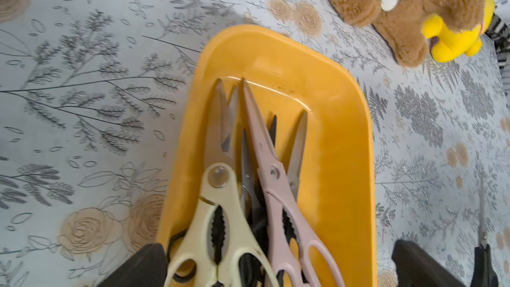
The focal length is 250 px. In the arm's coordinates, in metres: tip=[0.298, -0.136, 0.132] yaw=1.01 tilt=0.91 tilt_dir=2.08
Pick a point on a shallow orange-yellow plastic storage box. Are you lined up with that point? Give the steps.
Shallow orange-yellow plastic storage box: at (296, 79)
Where the gripper would land, going straight down: (202, 226)
Offset right in the picture ≈ 0.081 m
Offset up in the picture ≈ 0.121 m
Picture right, in the arm's axes = (cos(yaw), sin(yaw)) = (cos(1.01), sin(1.01)) = (0.532, 0.847)
Picture up, in the arm's axes = (-sin(yaw), cos(yaw)) = (-0.847, 0.532)
Move = offset right * picture right + offset up * picture up = 0.081 * (0.532, 0.847) + 0.121 * (-0.847, 0.532) = (-0.059, 0.133) m
Goal = tip + move = (0.298, -0.136) + (-0.059, 0.133) = (0.239, -0.003) m
Length of the move = sqrt((-0.059)^2 + 0.133^2) = 0.145 m
Lined up (within 0.02 m)? 0.145 >= 0.02, so no
